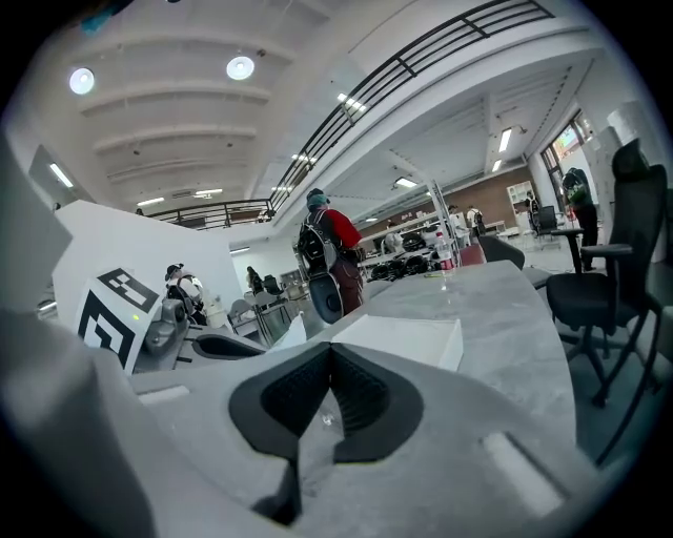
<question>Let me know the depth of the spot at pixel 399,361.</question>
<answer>The spot at pixel 399,361 sits about 7.3 cm away.</answer>
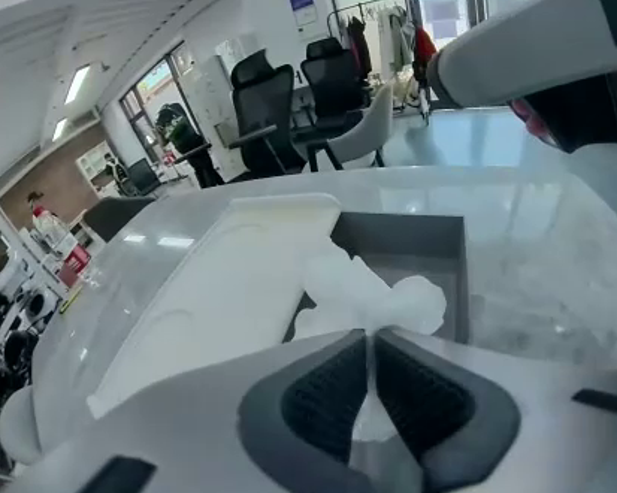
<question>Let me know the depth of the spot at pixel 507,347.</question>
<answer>The spot at pixel 507,347 sits about 12.2 cm away.</answer>
